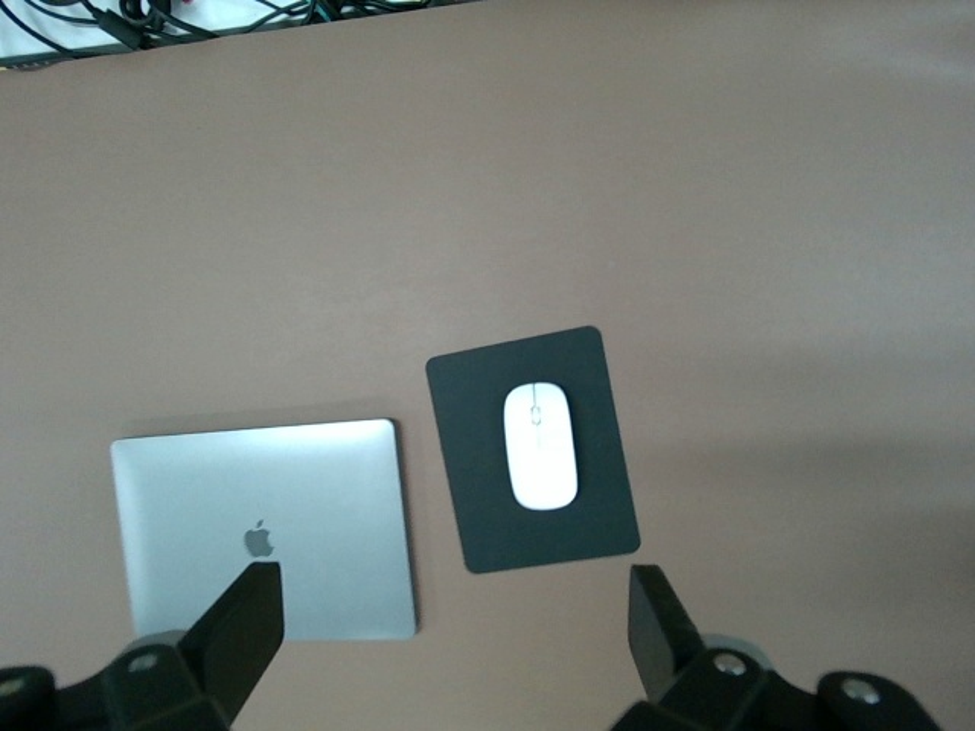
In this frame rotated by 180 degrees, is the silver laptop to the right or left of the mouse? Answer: Right
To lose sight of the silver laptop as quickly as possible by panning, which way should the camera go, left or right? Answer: Right
